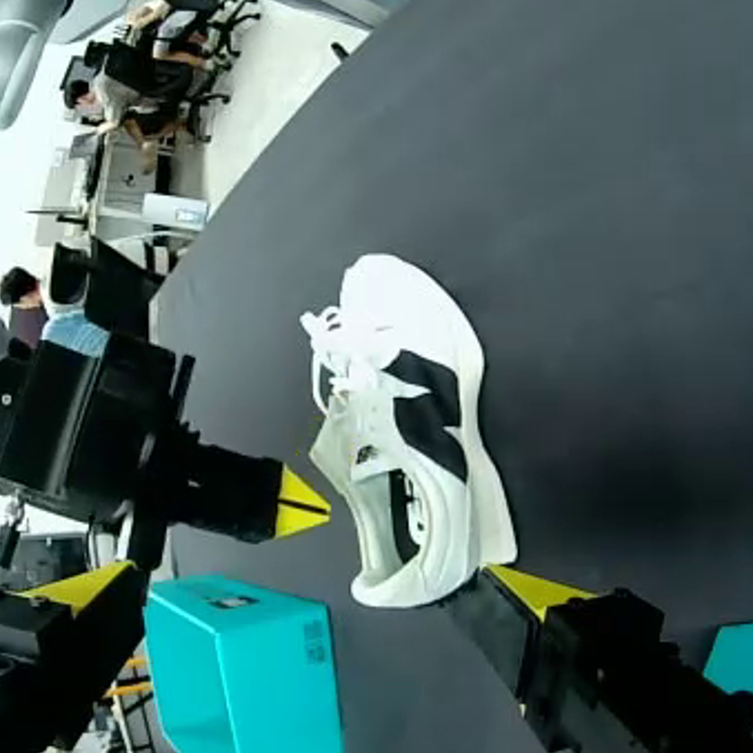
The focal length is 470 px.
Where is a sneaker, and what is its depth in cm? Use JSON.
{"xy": [398, 449], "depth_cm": 30.3}
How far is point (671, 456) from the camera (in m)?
0.22
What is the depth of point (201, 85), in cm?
303.6
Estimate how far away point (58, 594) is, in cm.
8.1
